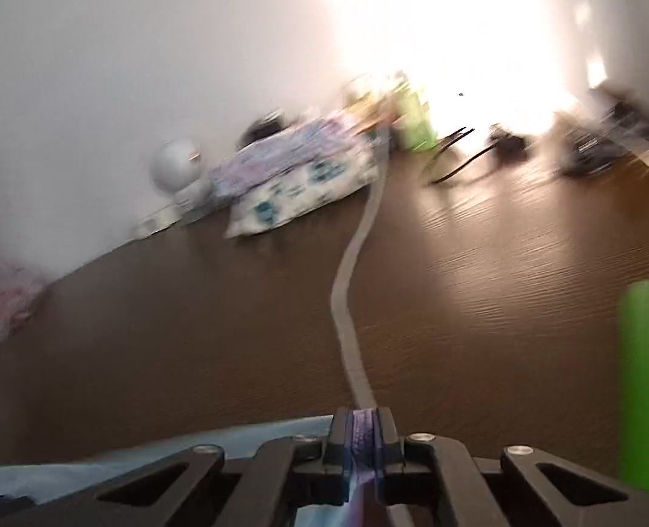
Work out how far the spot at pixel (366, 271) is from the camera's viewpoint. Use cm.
33.7
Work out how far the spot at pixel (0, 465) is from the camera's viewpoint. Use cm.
31.0
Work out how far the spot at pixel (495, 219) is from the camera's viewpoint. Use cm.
33.1
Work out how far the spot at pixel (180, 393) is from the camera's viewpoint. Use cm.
29.5
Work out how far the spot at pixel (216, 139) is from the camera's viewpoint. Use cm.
72.8
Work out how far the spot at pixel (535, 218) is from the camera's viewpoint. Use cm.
31.0
